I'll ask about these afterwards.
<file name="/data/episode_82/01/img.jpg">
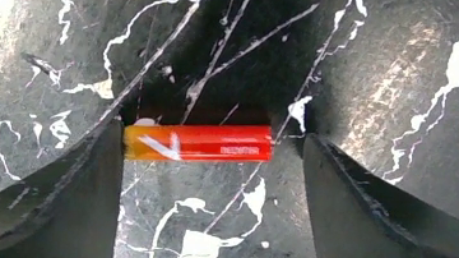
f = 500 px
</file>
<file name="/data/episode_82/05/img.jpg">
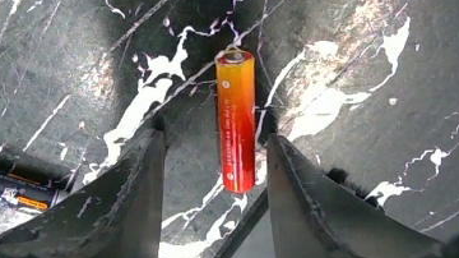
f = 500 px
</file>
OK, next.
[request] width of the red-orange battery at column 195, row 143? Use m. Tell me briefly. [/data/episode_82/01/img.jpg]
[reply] The red-orange battery at column 195, row 143: about 0.011 m.
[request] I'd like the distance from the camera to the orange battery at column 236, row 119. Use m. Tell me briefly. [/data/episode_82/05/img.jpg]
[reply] Estimated at 0.140 m.
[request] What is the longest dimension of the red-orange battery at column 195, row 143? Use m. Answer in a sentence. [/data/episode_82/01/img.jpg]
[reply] It comes to about 0.043 m.
